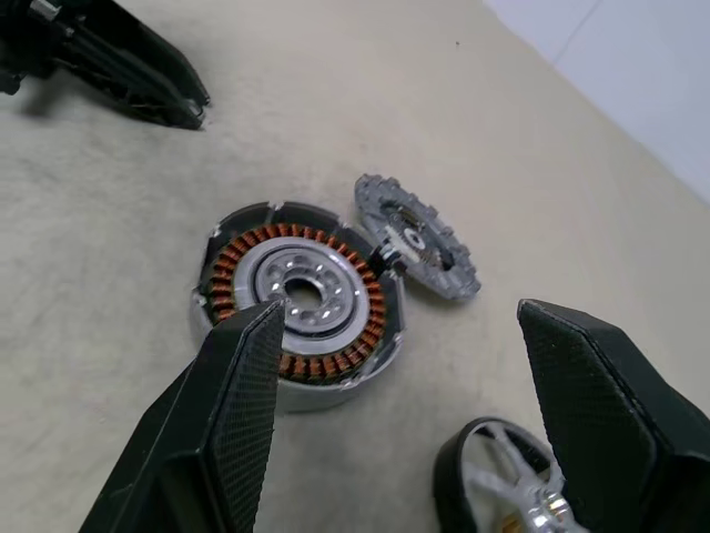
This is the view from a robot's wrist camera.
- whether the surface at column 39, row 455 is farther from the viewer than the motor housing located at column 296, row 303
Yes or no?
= no
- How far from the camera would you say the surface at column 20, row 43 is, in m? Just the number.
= 0.205
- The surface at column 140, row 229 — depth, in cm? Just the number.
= 20.3
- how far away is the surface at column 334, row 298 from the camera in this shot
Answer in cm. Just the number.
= 19.3
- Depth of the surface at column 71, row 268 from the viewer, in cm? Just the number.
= 17.8
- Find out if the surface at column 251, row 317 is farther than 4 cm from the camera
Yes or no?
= yes
